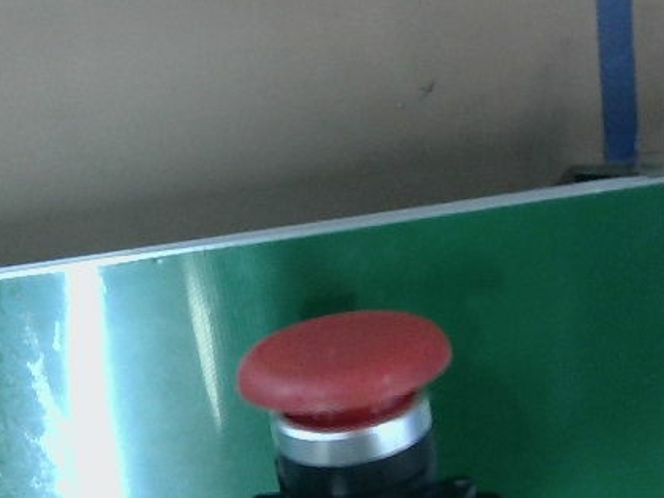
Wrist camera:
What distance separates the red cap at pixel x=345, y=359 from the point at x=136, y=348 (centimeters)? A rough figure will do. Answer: approximately 5 centimeters
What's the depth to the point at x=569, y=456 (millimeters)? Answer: approximately 165 millimeters
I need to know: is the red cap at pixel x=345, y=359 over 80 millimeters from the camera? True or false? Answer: true
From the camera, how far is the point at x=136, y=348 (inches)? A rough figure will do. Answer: approximately 7 inches
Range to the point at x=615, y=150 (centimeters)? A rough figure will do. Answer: approximately 22 centimeters
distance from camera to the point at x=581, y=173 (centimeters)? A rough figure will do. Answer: approximately 22 centimeters
